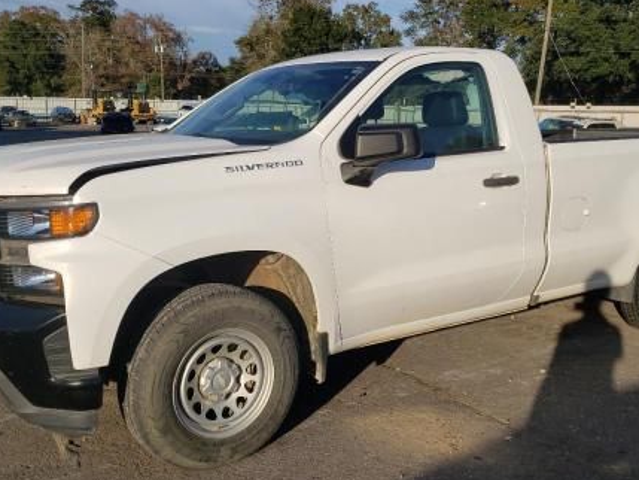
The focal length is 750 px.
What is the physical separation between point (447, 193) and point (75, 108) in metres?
77.8

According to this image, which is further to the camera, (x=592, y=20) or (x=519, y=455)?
(x=592, y=20)

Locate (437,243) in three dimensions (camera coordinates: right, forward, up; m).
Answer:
(0.65, 4.16, -0.02)

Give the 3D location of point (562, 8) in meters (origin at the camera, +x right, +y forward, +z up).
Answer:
(16.69, 51.68, 15.92)

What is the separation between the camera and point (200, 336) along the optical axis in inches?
135

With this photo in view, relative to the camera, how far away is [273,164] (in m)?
3.58

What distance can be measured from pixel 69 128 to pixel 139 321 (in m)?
55.9

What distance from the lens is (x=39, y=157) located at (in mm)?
3526

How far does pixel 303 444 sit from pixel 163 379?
0.93 meters

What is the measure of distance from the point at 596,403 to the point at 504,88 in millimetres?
1979

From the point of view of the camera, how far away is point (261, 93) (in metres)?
4.61

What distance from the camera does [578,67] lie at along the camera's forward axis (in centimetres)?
5043

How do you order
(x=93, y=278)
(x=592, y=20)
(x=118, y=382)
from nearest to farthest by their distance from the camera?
(x=93, y=278) → (x=118, y=382) → (x=592, y=20)

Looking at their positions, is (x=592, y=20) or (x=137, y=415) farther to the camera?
(x=592, y=20)

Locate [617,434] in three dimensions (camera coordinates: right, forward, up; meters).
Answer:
(1.60, 4.00, -1.04)

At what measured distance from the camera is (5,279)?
325cm

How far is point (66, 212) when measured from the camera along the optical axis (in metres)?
3.08

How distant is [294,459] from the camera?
146 inches

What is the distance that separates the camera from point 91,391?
3168 millimetres

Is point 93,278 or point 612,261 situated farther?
point 612,261

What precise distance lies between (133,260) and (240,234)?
512 millimetres

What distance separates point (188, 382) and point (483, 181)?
6.66ft

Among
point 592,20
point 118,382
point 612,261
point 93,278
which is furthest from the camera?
point 592,20
